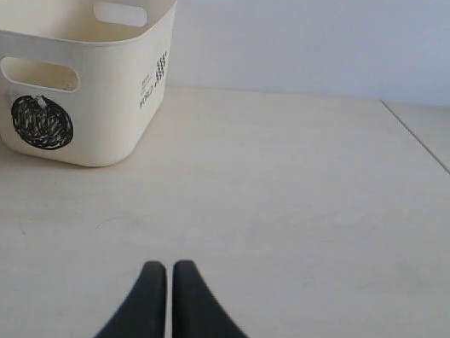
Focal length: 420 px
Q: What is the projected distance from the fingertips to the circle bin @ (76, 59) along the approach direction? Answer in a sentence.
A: In the pointing direction, the distance still to close between the jaws and the circle bin @ (76, 59) is 0.290 m.
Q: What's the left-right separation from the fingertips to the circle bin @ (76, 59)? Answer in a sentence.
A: Measured sideways from the fingers, the position of the circle bin @ (76, 59) is 0.085 m left.
